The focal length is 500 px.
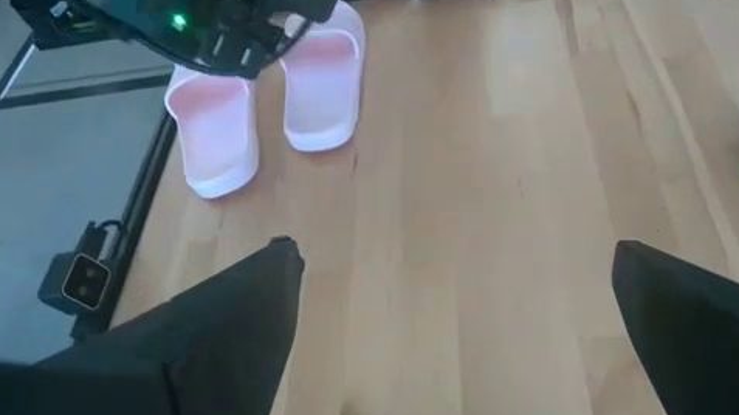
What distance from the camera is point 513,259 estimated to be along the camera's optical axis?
0.429m

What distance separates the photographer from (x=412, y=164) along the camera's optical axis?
0.514 metres

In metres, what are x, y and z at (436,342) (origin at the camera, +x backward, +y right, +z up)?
(-0.406, 0.055, -0.109)

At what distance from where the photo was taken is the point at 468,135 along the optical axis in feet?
1.693

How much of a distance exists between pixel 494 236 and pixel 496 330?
0.087 m

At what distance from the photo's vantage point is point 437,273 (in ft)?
1.444

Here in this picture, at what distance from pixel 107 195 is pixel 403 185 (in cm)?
34.9

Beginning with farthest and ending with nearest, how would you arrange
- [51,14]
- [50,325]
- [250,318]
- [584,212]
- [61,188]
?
[61,188] → [50,325] → [51,14] → [584,212] → [250,318]

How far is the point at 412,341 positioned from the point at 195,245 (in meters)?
0.251

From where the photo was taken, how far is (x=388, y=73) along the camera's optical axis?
1.964ft

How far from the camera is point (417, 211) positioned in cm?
48.2

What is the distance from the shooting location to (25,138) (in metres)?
1.916

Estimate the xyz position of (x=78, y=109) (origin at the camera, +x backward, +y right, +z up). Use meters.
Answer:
(-1.944, -1.086, 0.371)

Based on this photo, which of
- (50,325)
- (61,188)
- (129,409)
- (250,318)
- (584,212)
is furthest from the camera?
(61,188)

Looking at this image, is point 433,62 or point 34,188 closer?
point 433,62

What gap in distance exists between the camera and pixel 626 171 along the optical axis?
0.447m

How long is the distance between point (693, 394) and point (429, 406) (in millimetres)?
326

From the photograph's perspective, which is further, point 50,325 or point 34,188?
point 34,188

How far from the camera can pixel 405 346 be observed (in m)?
0.412

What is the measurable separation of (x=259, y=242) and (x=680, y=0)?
1.794 feet

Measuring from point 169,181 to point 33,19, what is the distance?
1.225ft

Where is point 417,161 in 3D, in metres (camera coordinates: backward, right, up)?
(-0.515, 0.051, 0.048)
